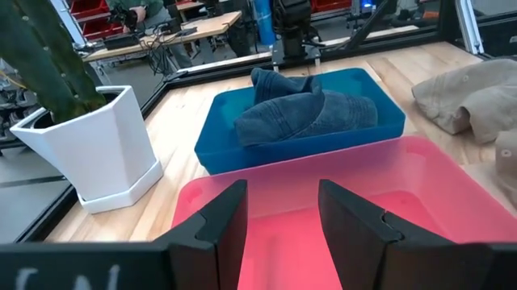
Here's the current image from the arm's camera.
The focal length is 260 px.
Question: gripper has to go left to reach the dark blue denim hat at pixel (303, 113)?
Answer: Nope

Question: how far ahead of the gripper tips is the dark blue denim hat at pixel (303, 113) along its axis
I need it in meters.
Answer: 0.222

